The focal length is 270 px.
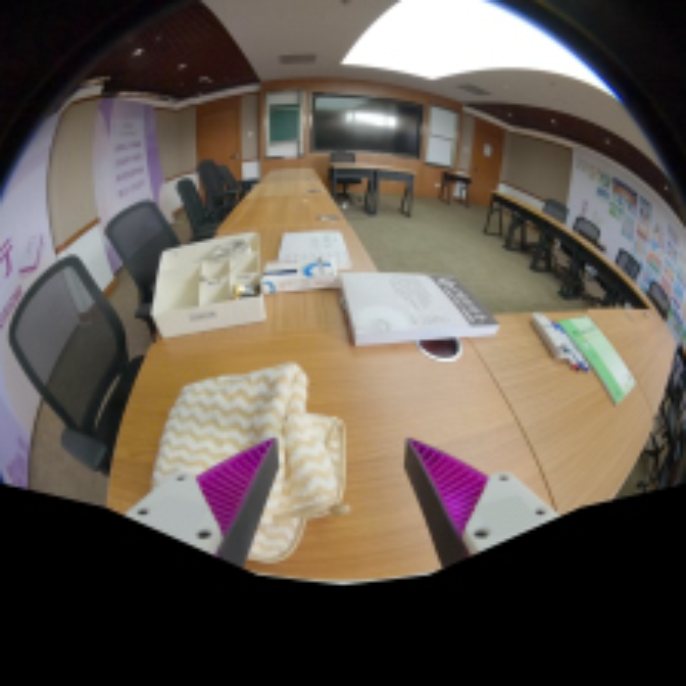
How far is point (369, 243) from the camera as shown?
276.9cm

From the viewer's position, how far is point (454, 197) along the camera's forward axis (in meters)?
5.277

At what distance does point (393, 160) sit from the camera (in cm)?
455.4

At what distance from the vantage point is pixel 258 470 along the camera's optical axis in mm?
105

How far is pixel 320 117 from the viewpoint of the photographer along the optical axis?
3.689m

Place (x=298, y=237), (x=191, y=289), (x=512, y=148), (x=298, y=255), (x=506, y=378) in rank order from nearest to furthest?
(x=506, y=378) → (x=191, y=289) → (x=298, y=255) → (x=298, y=237) → (x=512, y=148)

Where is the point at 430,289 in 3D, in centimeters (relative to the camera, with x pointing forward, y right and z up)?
(53.5, 18.2, 11.0)

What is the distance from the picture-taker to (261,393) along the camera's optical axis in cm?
25.8

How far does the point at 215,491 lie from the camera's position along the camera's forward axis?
0.082m

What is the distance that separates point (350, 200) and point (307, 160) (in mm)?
1467

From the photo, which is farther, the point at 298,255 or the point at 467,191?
the point at 467,191

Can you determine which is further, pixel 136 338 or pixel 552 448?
pixel 136 338

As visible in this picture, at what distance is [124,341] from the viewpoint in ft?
2.474

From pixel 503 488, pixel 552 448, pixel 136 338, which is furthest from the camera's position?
pixel 136 338

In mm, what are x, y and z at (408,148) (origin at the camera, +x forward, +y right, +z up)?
(4364, 1358, 4020)

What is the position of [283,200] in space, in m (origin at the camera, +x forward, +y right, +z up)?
(1.209, -0.307, 0.721)

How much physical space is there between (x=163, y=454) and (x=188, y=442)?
34 millimetres

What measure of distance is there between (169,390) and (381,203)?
480.0cm

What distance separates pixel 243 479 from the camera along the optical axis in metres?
0.096

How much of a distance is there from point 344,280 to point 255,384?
0.337m

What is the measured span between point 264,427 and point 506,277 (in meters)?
3.012

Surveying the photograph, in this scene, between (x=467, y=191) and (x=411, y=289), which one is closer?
(x=411, y=289)

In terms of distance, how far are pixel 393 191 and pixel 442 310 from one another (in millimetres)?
5464
